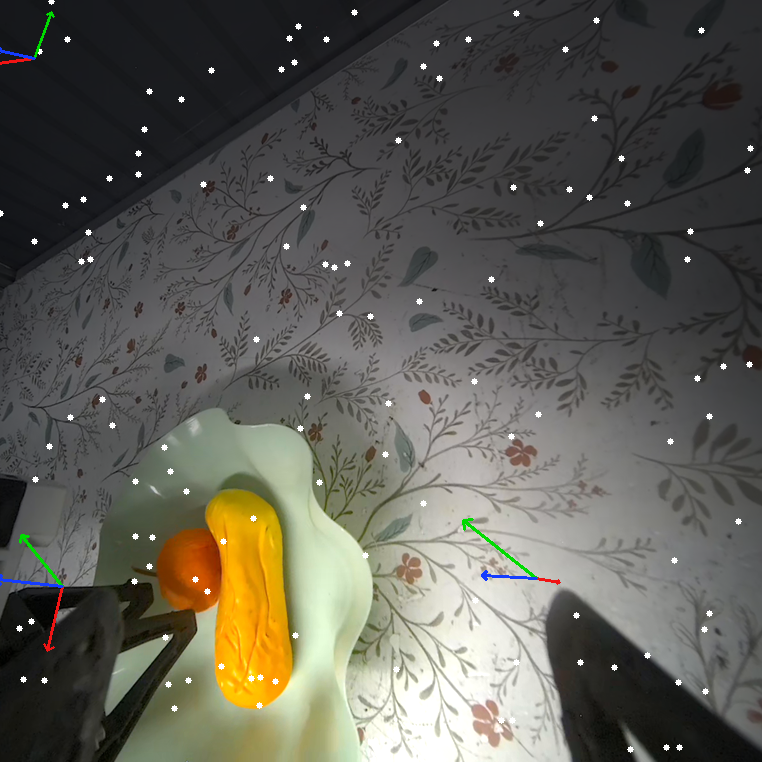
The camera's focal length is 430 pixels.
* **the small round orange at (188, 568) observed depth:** 283 mm
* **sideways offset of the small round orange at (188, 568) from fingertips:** left: 95 mm
